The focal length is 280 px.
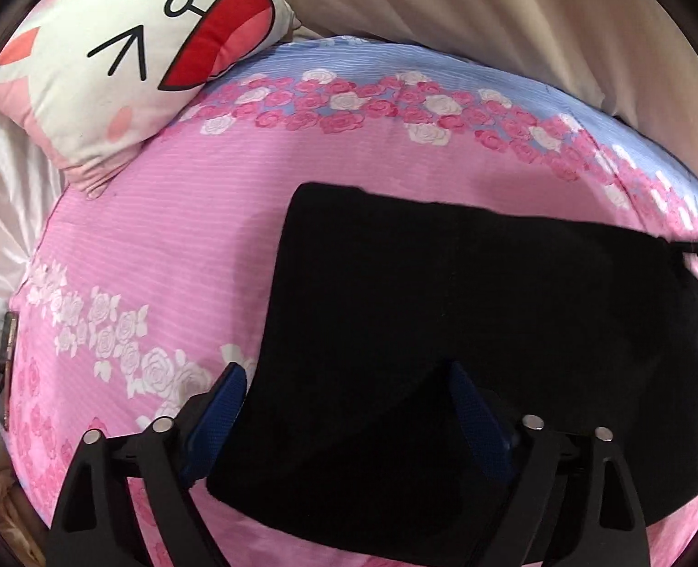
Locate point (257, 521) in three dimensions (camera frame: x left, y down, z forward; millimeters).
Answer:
(46, 119, 99)

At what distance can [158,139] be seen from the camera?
256 mm

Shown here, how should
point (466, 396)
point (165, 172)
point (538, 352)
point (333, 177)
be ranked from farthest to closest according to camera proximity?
point (165, 172), point (333, 177), point (538, 352), point (466, 396)

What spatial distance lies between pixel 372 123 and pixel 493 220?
14.4 cm

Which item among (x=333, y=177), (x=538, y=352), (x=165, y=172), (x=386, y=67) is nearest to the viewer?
(x=538, y=352)

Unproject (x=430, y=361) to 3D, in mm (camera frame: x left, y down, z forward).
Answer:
(-36, 34, 118)

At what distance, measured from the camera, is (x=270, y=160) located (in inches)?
8.14

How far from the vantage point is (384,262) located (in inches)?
5.22

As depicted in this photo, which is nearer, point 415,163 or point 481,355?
point 481,355

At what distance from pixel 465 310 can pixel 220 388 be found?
4.32 inches

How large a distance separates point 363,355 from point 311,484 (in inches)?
2.58

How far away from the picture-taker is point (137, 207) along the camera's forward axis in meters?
0.205

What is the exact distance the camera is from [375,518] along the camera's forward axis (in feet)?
0.308

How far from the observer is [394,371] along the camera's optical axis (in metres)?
0.118

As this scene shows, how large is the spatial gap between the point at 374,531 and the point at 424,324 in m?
0.101

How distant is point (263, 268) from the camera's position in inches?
6.48

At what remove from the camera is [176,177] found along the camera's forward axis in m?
0.214

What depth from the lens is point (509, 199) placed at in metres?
0.177

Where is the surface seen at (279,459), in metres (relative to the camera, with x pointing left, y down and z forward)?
(0.032, 0.080, 0.109)

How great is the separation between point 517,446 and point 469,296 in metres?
0.078

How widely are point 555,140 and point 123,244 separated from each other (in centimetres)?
42.8

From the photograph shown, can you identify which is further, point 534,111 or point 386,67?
point 386,67

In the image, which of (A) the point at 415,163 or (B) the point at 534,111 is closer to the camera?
(A) the point at 415,163
